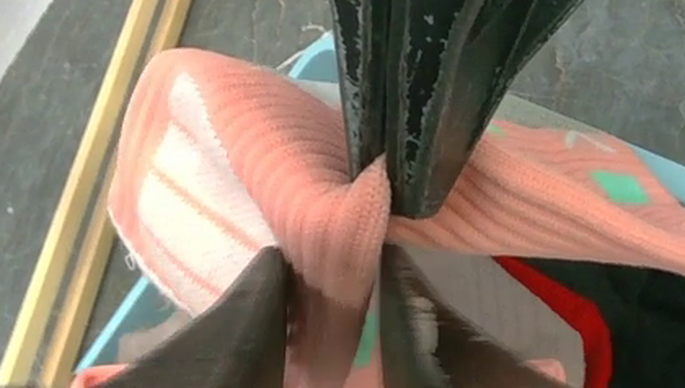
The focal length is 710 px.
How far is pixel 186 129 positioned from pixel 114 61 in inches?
13.50

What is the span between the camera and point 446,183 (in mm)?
118

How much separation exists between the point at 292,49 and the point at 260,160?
13.10 inches

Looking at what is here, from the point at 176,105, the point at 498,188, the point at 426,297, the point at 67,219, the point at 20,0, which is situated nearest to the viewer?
the point at 426,297

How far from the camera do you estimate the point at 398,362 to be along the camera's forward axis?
10.6 cm

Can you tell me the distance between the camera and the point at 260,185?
5.12 inches

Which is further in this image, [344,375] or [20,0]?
[20,0]

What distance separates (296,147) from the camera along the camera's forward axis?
0.132 metres

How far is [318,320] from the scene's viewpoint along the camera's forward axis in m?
0.124

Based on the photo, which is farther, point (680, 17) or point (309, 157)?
point (680, 17)

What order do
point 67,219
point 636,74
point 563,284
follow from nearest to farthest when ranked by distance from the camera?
1. point 563,284
2. point 636,74
3. point 67,219

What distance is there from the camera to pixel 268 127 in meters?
0.138

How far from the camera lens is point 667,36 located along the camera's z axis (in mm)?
331

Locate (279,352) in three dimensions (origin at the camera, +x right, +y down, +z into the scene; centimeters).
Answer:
(-1.1, 2.8, 12.6)

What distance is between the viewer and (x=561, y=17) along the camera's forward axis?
115mm

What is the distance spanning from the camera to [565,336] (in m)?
0.233

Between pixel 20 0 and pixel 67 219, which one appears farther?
pixel 20 0

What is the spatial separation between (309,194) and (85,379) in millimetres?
191

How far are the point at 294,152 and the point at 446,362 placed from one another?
0.187 feet

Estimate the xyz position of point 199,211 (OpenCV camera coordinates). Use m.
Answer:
(-0.031, 0.004, 0.153)

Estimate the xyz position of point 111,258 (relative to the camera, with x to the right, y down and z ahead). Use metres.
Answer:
(-0.149, 0.041, 0.455)

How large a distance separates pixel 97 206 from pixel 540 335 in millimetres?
311

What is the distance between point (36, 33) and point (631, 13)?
50.9cm
